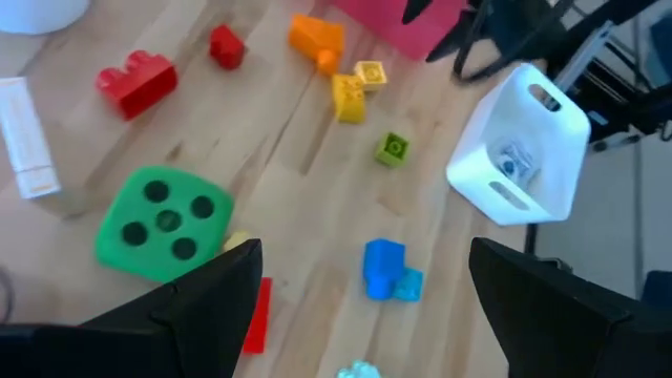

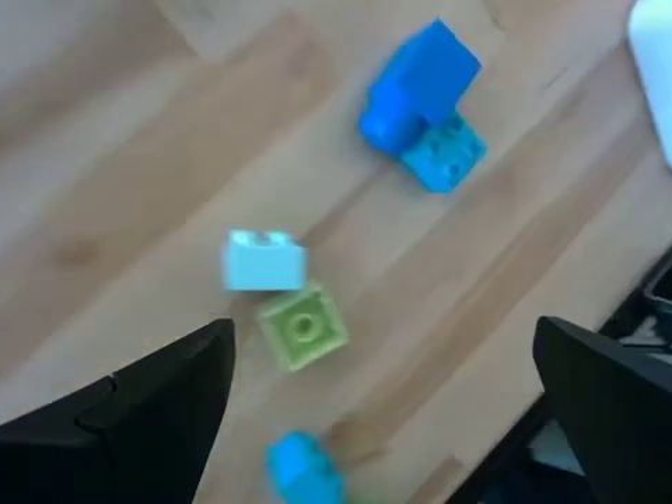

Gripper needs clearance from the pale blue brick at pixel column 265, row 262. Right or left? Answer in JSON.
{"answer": "right"}
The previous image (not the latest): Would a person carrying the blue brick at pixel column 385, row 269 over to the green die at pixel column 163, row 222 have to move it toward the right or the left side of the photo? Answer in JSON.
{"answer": "left"}
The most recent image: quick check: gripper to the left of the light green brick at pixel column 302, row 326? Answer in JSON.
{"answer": false}
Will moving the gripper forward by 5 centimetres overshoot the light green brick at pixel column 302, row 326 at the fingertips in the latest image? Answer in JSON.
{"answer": false}
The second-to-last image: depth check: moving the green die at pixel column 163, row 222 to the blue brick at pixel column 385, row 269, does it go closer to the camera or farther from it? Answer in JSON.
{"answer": "farther"}
